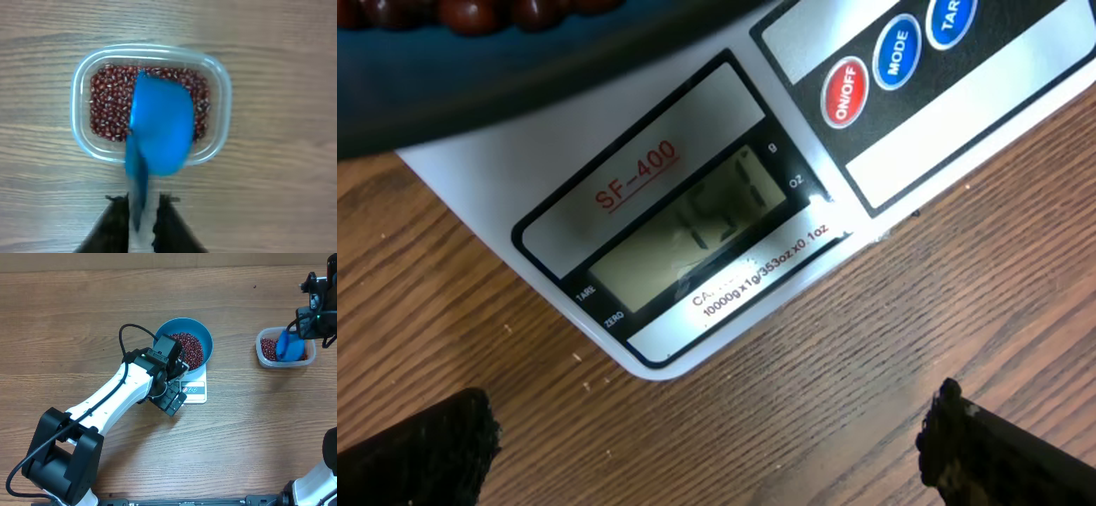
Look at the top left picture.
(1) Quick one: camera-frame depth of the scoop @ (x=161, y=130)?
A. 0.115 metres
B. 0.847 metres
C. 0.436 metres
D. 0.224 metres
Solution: D. 0.224 metres
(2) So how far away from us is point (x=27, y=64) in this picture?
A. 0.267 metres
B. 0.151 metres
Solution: A. 0.267 metres
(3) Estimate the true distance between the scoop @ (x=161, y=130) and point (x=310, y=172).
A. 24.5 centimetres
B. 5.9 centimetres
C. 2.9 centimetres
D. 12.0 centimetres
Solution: A. 24.5 centimetres
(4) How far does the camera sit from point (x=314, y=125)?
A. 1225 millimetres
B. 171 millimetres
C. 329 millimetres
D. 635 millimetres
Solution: C. 329 millimetres
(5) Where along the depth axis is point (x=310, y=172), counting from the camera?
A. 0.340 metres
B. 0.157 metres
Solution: A. 0.340 metres
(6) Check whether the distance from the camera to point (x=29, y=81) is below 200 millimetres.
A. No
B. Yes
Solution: A. No
